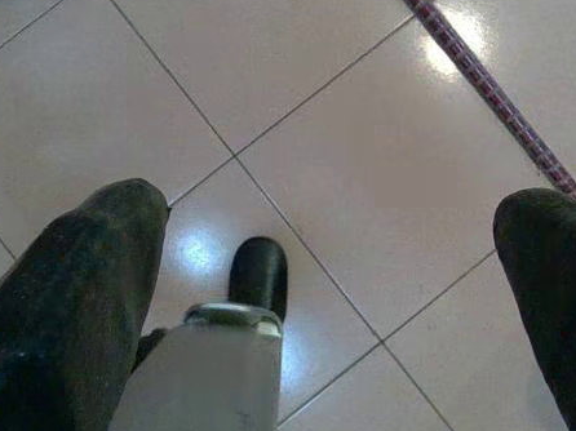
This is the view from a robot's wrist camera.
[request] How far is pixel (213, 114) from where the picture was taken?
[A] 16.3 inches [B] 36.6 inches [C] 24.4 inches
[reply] [C] 24.4 inches
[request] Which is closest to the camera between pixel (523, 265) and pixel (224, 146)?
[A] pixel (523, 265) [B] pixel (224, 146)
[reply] [A] pixel (523, 265)
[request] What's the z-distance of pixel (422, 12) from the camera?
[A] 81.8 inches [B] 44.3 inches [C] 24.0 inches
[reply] [C] 24.0 inches
